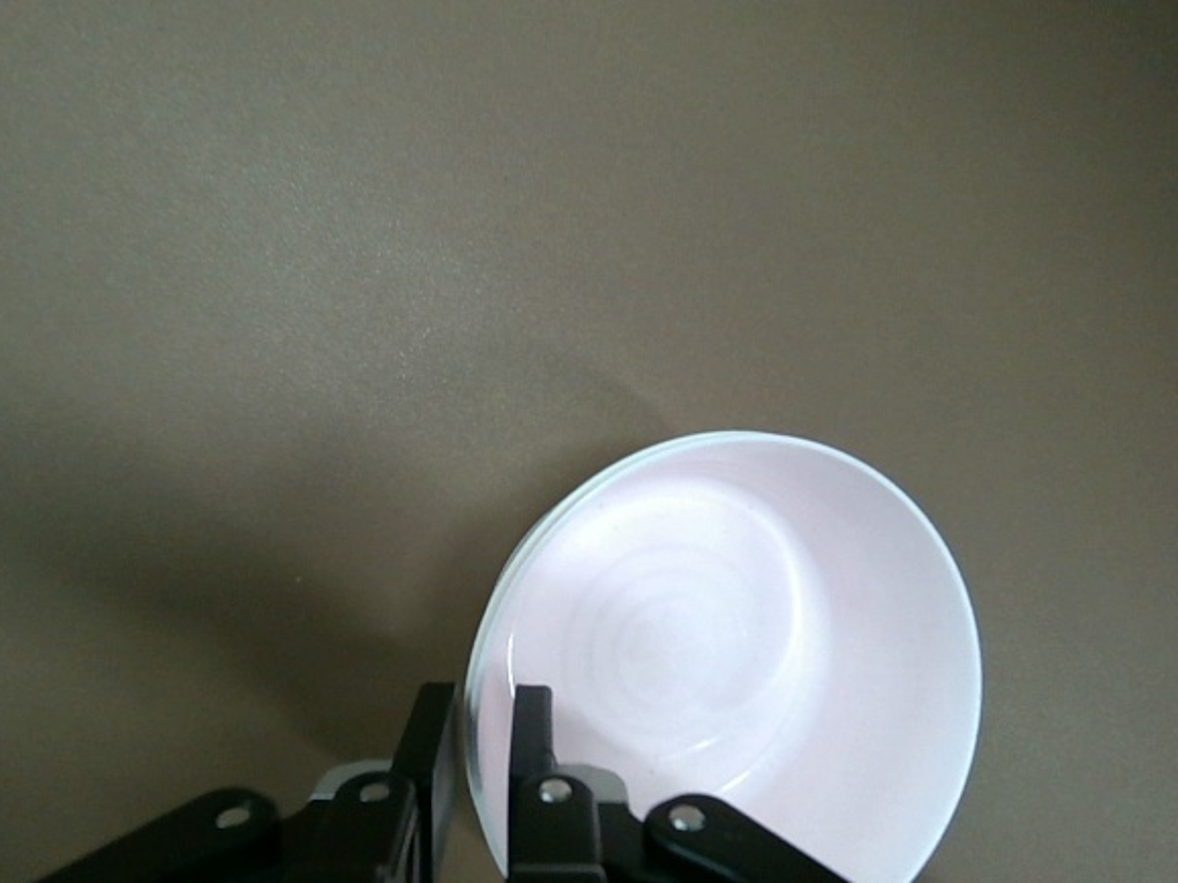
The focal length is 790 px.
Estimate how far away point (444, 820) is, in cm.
14.7
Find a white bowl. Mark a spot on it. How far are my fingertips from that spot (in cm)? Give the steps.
Where the fingertips would meet: pixel (483, 732), depth ≈ 16.4 cm
White bowl: pixel (741, 613), depth ≈ 20.3 cm
Forward = object depth - fingertip depth = 20.3 - 16.4 = 3.9 cm
Right of the fingertips ≈ 6.4 cm
Down from the fingertips ≈ -1.6 cm
Total distance = √(forward² + right² + down²) = √(3.9² + 6.4² + (-1.6)²) = 7.7 cm
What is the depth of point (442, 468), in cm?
19.9
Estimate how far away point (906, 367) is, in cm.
22.8
